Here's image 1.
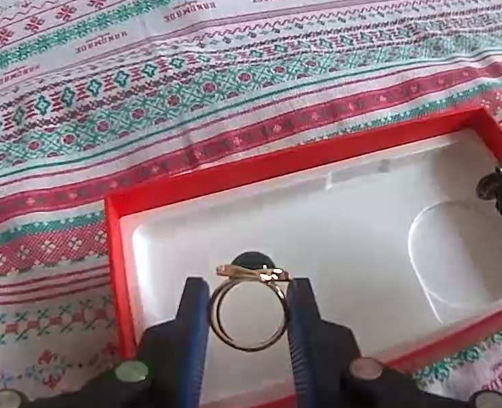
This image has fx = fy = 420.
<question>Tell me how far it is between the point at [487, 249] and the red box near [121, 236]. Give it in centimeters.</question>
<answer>14.6cm</answer>
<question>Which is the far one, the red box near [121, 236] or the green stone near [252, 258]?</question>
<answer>the red box</answer>
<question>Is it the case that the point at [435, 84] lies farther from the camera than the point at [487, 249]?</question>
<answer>yes</answer>
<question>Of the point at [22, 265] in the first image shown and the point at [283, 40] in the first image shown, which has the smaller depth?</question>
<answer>the point at [22, 265] in the first image shown</answer>
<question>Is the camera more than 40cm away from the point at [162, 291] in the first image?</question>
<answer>no</answer>
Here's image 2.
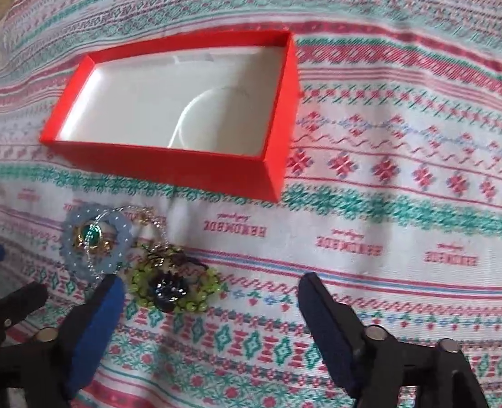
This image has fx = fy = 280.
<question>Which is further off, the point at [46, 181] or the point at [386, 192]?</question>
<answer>the point at [46, 181]</answer>
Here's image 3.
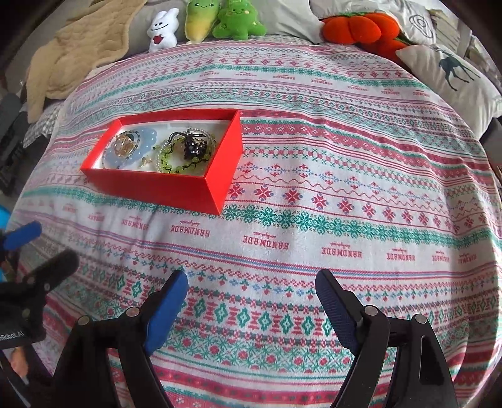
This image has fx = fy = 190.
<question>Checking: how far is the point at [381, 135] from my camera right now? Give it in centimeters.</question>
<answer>23.9cm</answer>
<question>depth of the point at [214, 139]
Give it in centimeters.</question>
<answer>18.8cm</answer>
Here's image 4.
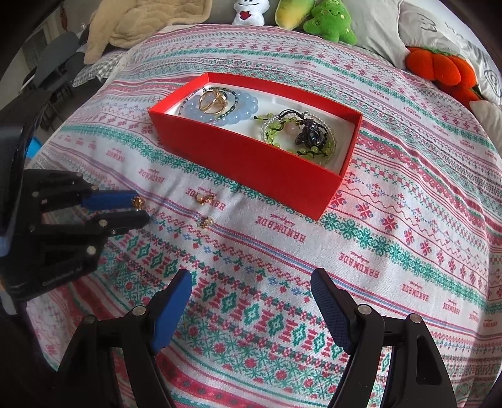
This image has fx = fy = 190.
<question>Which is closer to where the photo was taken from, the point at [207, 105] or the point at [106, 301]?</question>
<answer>the point at [106, 301]</answer>
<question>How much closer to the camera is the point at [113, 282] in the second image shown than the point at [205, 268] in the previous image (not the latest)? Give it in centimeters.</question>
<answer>7.7cm</answer>
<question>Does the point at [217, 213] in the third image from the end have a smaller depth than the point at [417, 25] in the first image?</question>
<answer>yes</answer>
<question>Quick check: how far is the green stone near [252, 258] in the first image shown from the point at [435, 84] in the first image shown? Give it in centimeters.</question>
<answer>18.8cm</answer>
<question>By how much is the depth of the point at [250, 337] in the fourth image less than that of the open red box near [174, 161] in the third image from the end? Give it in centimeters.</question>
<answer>3.7cm</answer>
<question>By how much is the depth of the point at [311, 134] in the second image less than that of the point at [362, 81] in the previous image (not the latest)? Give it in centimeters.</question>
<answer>8.4cm</answer>
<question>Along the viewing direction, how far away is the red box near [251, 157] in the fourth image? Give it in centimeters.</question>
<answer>14.0cm</answer>
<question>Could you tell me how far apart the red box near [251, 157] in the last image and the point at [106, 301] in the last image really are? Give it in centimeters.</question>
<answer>18.1cm</answer>
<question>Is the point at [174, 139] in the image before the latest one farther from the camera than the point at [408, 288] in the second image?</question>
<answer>yes</answer>
